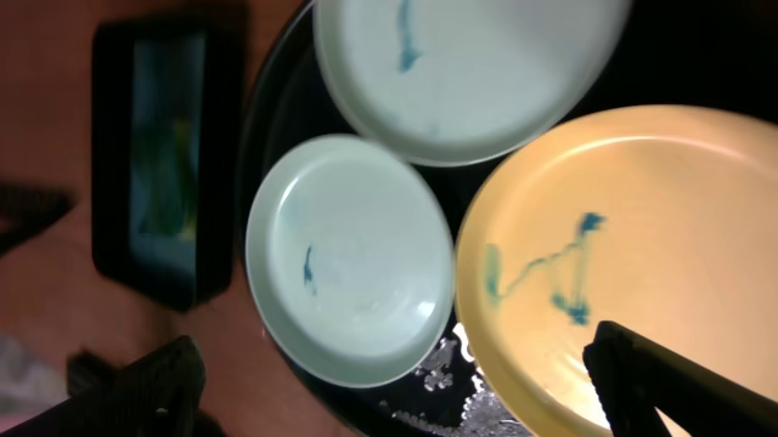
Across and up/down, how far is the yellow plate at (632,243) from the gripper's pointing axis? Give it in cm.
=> Move 13.1 cm right and 2.8 cm down.
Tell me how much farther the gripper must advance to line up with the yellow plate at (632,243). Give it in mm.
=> 113 mm along the approach axis.
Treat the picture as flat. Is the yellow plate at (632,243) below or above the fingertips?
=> The yellow plate at (632,243) appears above the fingertips in the picture.
